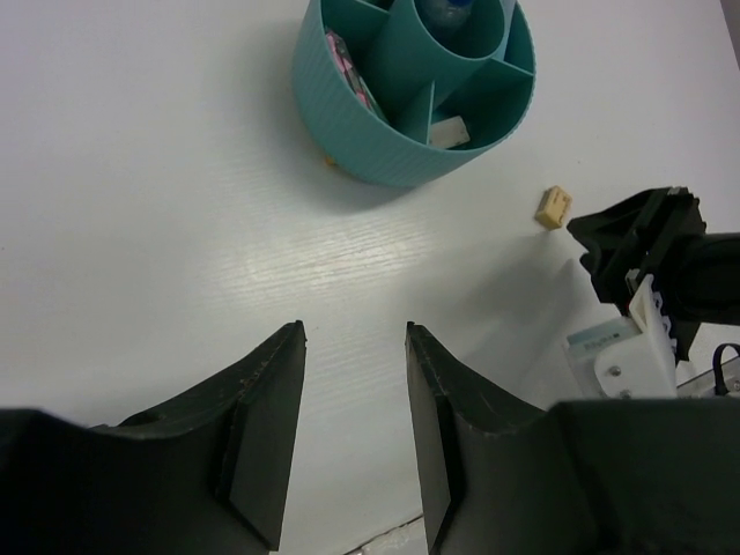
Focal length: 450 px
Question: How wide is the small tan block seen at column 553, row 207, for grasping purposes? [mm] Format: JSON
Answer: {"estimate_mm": 27}

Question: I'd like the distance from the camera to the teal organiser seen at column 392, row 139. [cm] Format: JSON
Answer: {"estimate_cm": 25.7}

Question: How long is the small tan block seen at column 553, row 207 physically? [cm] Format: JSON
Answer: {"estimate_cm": 3.9}

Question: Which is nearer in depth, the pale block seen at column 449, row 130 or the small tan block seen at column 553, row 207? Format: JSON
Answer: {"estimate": "pale block"}

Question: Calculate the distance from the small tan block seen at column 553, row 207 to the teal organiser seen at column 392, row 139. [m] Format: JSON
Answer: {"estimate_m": 0.205}

